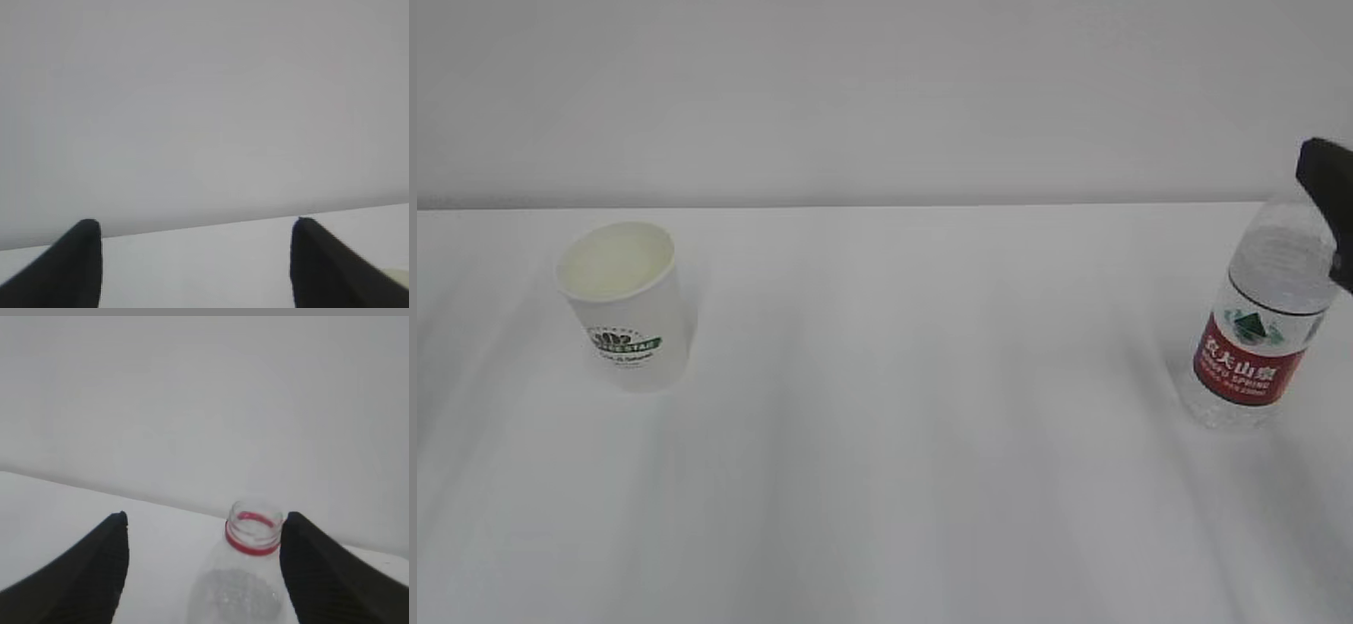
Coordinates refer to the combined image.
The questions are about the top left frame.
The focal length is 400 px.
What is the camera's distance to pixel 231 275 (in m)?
0.414

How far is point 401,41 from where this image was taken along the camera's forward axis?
15.91 inches

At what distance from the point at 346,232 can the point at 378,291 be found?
40.7cm

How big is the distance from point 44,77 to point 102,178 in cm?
12.4

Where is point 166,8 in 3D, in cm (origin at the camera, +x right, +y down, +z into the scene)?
(-3.3, -12.4, 34.2)

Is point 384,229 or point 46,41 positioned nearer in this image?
point 46,41

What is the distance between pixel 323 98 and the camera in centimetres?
42.6

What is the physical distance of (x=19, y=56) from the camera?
342 millimetres

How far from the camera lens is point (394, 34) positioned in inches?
15.69

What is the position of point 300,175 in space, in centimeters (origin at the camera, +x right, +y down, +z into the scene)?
(11.2, 2.4, 47.6)

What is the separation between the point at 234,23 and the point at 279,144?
149 millimetres

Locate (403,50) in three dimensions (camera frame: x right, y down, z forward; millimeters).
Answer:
(198, -103, 410)

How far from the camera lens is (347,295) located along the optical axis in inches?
3.36

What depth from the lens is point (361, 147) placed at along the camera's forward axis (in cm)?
47.2

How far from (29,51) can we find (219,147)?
0.682 ft

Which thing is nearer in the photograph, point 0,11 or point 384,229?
point 0,11

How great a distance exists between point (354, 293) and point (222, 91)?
0.328 m

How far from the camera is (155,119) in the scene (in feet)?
1.321

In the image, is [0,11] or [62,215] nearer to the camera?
[0,11]

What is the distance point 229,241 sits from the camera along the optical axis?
456 millimetres

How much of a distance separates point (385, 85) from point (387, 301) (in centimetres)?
39.8
